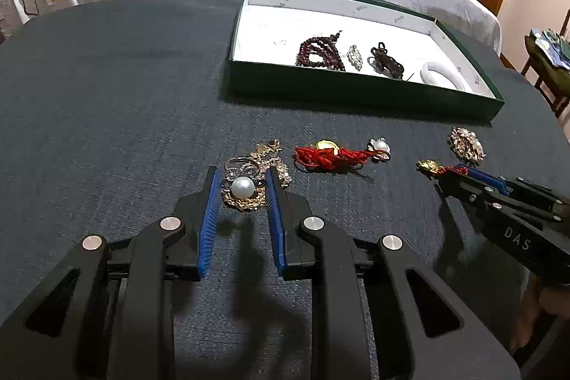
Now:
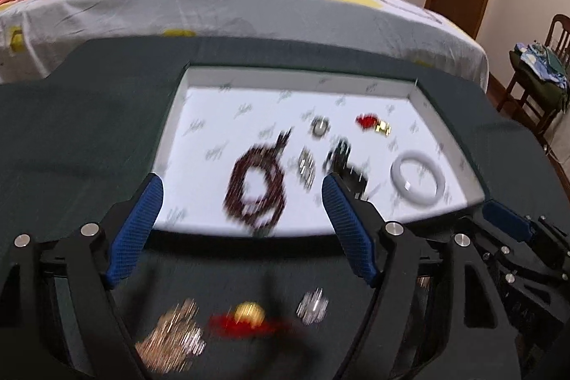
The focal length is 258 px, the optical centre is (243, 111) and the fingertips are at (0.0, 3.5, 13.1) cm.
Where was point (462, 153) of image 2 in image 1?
[478, 73]
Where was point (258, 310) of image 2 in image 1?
[335, 146]
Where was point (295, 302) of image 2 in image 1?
[363, 145]
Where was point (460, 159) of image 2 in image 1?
[476, 78]
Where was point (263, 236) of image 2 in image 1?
[338, 73]
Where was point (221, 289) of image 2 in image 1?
[301, 130]
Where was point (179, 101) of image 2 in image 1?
[245, 9]
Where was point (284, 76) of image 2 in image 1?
[329, 0]
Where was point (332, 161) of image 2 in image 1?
[374, 55]
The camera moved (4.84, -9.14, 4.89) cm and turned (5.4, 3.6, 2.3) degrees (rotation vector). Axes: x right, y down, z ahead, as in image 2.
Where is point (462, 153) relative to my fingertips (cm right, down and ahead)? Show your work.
Same point in image 1: (478, 73)
Lens distortion: too large to triangulate
Depth: about 21.4 cm
Right of the camera: about 25.3 cm
Down from the camera: about 4.9 cm
From the fingertips = (right, down, depth) - fingertips = (25.3, 4.9, 21.4) - (0.0, 3.5, 13.1) = (25.3, 1.4, 8.3) cm
Between the fingers? no
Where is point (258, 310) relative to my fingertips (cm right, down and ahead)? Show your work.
Same point in image 1: (335, 146)
Lens distortion: too large to triangulate
Depth: about 13.4 cm
Right of the camera: about 1.0 cm
Down from the camera: about 13.3 cm
From the fingertips = (right, down, depth) - fingertips = (1.0, 13.3, 13.4) - (0.0, 3.5, 13.1) = (1.0, 9.8, 0.3) cm
Between the fingers? no
